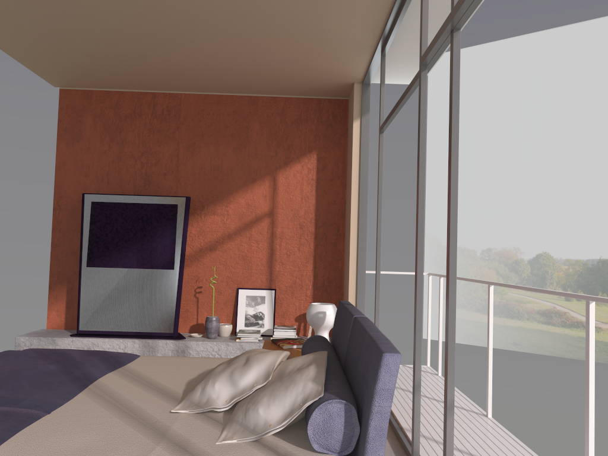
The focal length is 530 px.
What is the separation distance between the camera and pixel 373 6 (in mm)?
4040

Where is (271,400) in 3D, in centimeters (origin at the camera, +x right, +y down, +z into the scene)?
(-13, 66, 201)

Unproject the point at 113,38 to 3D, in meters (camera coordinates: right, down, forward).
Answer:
(-1.74, -1.73, 4.80)

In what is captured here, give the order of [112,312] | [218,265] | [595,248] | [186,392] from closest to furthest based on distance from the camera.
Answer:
[186,392] < [112,312] < [218,265] < [595,248]

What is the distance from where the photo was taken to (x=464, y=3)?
2.32m

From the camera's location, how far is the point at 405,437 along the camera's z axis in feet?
11.4

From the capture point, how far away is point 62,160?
248 inches

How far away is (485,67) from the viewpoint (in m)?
22.2

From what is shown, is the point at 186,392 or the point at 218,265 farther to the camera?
the point at 218,265

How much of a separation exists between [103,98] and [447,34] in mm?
4884

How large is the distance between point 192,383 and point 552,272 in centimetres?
2015

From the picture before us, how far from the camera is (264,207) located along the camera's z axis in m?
6.32

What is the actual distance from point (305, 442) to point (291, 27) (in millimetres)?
3553

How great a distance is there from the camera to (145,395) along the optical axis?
96.3 inches

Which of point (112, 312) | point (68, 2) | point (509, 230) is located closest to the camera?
point (68, 2)

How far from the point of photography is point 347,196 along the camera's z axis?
623 centimetres

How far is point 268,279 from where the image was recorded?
628 centimetres

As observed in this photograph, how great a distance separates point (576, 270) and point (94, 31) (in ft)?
63.9

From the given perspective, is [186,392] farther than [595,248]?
No

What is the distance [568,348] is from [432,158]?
9464 millimetres

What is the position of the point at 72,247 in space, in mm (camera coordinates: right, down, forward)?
(-2746, 229, 6252)

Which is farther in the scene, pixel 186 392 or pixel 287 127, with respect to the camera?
pixel 287 127

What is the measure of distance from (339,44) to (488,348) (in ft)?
9.53
